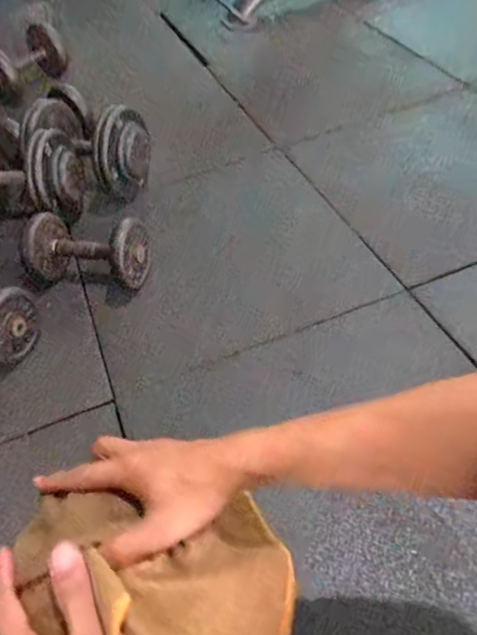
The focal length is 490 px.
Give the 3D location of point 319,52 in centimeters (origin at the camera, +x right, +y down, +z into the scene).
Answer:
(23.5, -77.0, 147.3)

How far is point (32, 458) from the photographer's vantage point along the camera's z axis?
2.293 feet

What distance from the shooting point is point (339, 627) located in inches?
20.41

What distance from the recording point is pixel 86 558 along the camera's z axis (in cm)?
29.0

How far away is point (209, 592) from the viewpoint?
0.320 metres

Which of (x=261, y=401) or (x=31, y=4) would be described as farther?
(x=31, y=4)

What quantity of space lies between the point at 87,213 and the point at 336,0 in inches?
39.33

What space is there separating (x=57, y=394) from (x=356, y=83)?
1271 millimetres

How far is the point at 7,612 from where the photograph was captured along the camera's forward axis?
30.4cm

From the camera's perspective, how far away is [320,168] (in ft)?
3.686

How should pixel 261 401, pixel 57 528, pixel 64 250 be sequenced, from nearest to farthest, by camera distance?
1. pixel 57 528
2. pixel 261 401
3. pixel 64 250

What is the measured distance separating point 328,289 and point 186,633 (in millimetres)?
633

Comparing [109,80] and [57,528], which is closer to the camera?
[57,528]

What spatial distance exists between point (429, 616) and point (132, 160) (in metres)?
0.863

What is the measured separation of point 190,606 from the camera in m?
0.306

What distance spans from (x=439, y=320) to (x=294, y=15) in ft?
3.549

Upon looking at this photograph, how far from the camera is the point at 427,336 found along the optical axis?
0.751 metres

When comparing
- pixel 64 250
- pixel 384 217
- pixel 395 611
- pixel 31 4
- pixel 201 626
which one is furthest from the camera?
pixel 31 4

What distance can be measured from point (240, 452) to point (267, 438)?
22 mm

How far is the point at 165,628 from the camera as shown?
29.2 centimetres

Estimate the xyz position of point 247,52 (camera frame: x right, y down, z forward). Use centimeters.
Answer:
(2.5, -75.9, 144.8)

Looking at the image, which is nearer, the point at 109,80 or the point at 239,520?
the point at 239,520

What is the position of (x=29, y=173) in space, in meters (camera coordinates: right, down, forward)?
(-0.382, -0.263, 0.901)
